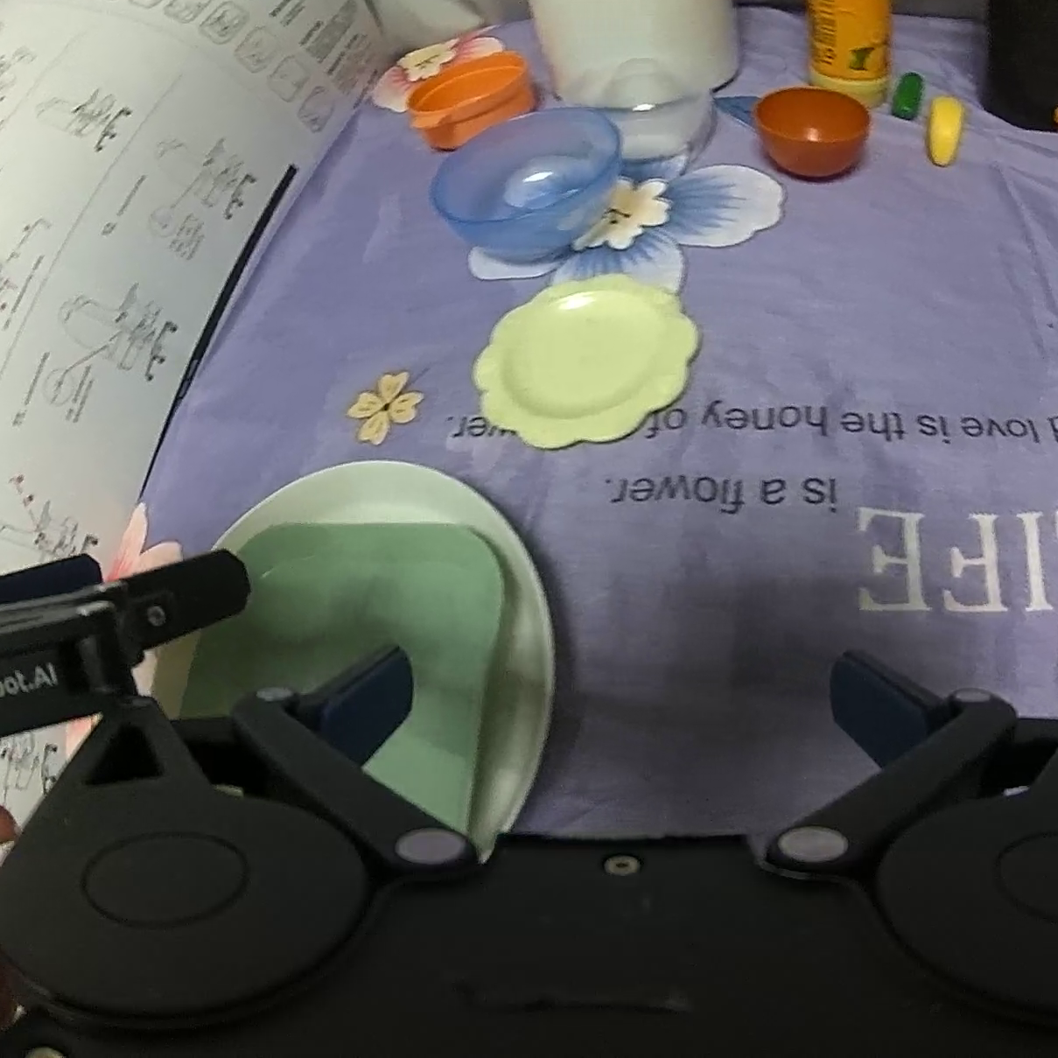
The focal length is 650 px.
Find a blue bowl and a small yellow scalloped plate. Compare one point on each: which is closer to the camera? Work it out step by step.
Blue bowl: at (530, 179), depth ≈ 36.7 cm
Small yellow scalloped plate: at (587, 367), depth ≈ 27.5 cm
Compare the depths: 27.5 < 36.7
Closer to the camera: small yellow scalloped plate
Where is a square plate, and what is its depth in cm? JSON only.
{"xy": [386, 604], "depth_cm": 23.0}
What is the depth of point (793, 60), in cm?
39.4
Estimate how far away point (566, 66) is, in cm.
37.9
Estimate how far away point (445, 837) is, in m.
0.057
